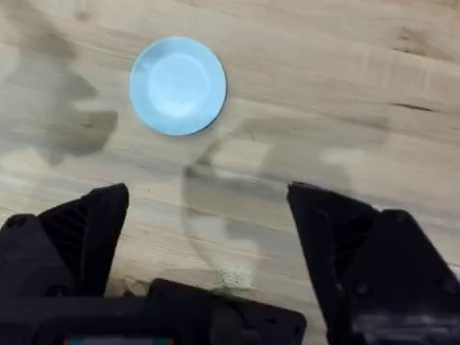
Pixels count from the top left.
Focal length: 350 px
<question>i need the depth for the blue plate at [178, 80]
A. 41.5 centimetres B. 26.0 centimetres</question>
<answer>A</answer>
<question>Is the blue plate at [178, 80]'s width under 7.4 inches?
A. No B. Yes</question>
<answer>B</answer>
